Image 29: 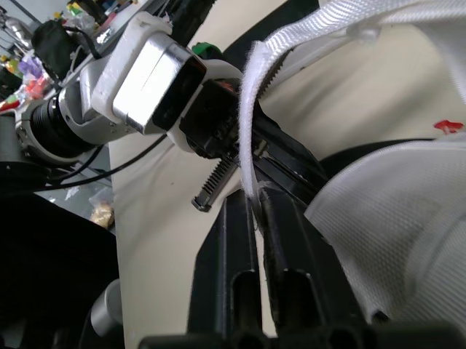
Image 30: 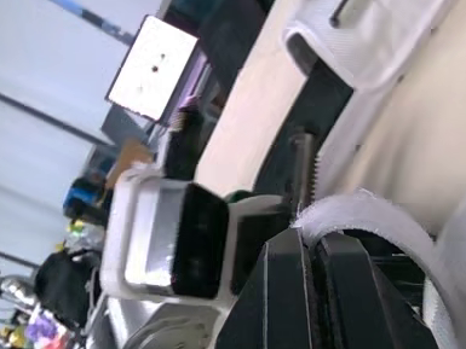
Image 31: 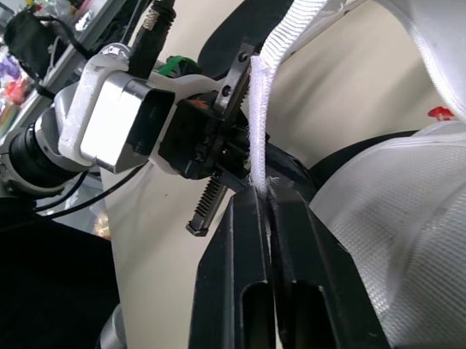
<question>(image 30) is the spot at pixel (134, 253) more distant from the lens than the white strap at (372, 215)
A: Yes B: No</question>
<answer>A</answer>
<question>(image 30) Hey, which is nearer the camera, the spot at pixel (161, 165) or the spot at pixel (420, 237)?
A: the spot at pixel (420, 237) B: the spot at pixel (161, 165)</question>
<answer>A</answer>
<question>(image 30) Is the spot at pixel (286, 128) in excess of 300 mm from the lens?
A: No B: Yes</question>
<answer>B</answer>
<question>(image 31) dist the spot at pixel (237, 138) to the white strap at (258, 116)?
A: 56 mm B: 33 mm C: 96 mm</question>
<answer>C</answer>
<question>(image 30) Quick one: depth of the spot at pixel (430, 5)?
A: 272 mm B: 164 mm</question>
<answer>A</answer>
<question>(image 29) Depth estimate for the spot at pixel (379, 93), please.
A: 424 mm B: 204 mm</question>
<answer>B</answer>
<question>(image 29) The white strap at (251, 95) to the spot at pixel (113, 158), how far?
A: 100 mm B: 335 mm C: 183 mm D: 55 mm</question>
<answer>B</answer>
